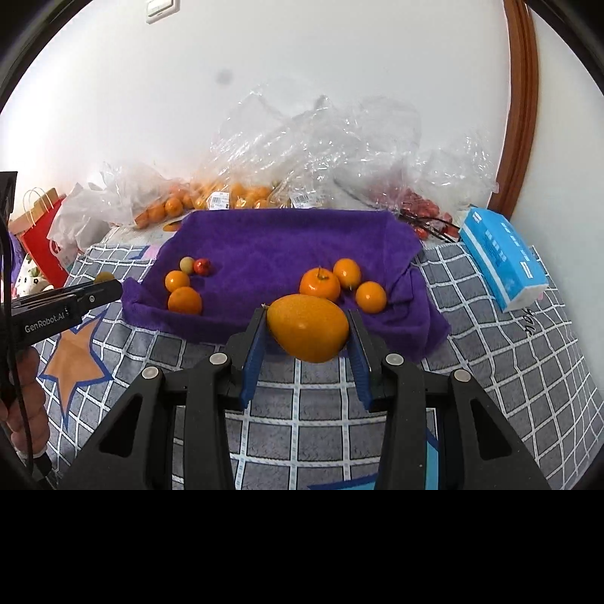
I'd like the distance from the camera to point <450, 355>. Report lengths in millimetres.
192 mm
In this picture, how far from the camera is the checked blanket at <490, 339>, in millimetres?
189 mm
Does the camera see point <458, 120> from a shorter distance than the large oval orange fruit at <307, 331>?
No
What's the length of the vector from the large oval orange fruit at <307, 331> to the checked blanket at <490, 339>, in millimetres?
236 mm
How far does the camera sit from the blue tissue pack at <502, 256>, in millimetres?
223 mm
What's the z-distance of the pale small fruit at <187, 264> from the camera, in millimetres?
283 mm
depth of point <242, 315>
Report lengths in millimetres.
246 mm
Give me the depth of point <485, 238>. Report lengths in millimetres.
256 mm
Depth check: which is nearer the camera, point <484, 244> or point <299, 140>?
Point <484, 244>
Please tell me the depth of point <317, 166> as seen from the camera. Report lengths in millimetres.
340 mm
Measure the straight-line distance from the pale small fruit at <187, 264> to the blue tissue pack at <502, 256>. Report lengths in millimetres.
418 mm
